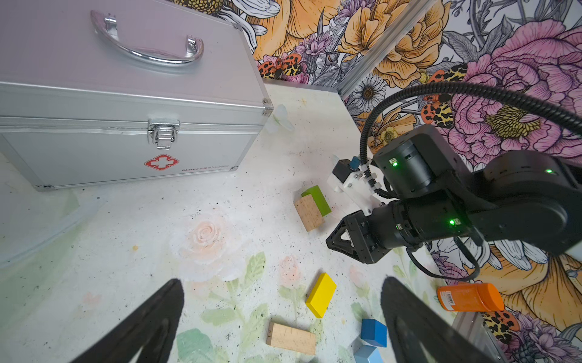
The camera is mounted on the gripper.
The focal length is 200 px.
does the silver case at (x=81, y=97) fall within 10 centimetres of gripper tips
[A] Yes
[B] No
B
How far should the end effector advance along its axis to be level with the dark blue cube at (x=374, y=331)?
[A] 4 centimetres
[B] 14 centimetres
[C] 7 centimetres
B
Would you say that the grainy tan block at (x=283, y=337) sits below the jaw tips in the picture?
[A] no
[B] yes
B
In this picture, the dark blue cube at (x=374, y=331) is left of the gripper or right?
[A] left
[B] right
B
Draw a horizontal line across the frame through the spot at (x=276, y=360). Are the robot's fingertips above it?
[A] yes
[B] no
A
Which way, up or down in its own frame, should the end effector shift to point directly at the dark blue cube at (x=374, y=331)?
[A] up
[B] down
B
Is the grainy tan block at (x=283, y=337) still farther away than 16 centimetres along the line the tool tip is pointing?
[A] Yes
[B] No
B
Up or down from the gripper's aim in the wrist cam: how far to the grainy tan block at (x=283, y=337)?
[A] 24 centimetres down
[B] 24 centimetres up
A
